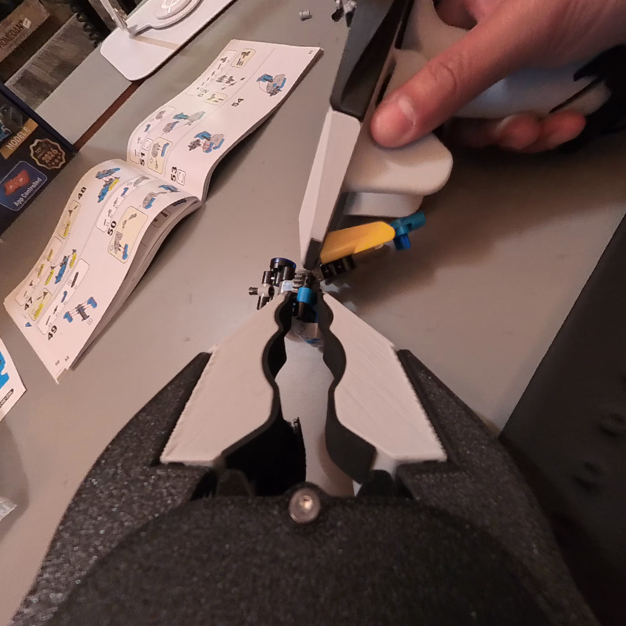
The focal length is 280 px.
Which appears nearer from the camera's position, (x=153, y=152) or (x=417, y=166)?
(x=417, y=166)

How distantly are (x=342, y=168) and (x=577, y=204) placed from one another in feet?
0.451

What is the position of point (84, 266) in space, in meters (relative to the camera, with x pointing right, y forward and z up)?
(-0.198, 0.244, 0.040)

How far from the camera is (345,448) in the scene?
2.81 inches

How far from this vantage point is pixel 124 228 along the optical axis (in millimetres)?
229

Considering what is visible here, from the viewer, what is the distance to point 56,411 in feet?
0.690

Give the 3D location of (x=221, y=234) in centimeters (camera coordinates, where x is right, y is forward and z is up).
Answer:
(-7.3, 22.7, 6.2)

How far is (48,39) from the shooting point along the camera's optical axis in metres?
2.557

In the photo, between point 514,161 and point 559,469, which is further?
point 514,161

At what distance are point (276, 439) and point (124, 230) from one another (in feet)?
0.767

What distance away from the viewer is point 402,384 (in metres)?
0.082

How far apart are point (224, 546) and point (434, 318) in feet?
0.477

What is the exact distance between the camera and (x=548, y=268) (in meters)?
0.153

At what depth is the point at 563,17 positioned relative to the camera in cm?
10.4

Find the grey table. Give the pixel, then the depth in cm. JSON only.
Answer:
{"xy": [207, 308], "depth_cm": 20.6}

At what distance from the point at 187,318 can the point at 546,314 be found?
22.0 cm

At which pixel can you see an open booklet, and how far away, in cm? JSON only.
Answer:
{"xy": [154, 189], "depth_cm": 24.1}

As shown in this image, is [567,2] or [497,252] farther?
[497,252]

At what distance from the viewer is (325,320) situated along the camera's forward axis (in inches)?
4.94
